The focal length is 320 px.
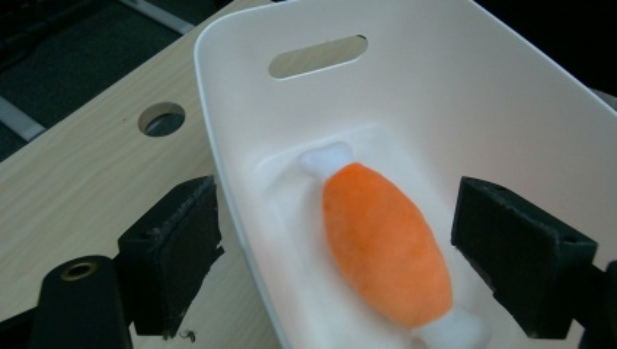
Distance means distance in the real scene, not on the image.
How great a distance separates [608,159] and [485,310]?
0.136 m

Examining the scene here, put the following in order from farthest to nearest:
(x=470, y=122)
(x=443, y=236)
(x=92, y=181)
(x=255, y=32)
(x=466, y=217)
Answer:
1. (x=92, y=181)
2. (x=443, y=236)
3. (x=470, y=122)
4. (x=255, y=32)
5. (x=466, y=217)

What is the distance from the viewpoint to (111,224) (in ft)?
0.896

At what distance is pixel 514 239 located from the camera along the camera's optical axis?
0.075 metres

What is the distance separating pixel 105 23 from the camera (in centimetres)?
141.8

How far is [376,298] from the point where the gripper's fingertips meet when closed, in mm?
127

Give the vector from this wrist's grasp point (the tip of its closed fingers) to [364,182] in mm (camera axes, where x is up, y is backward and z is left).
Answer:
(0, -123, -32)

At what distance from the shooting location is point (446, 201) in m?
0.284

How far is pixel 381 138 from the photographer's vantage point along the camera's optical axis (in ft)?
1.046

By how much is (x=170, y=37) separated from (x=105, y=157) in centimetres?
129.6

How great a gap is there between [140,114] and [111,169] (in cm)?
7.1

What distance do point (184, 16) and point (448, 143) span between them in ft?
4.968

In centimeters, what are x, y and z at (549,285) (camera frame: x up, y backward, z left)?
(-2.4, -6.6, -5.1)

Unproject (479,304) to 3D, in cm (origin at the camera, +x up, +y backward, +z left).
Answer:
(-10.2, -24.5, -13.5)

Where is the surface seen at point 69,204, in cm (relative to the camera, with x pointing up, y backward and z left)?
(-2.8, -28.2, 21.5)

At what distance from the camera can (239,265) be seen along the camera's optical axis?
0.851 ft

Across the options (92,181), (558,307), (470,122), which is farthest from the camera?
(92,181)

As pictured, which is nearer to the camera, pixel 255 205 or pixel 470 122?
pixel 470 122

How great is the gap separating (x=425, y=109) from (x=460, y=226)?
21.1cm

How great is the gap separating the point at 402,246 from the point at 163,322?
16.8 cm

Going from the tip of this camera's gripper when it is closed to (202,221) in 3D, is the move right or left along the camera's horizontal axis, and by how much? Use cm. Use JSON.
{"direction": "left", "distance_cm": 3.9}

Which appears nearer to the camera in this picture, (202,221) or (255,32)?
(202,221)

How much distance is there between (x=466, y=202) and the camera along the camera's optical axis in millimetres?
91

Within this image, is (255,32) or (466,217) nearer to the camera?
(466,217)

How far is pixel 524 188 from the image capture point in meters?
0.225

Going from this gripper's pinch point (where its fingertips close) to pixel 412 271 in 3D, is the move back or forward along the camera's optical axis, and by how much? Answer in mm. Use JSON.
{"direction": "forward", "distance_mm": 89}

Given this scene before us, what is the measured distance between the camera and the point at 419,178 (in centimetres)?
29.8
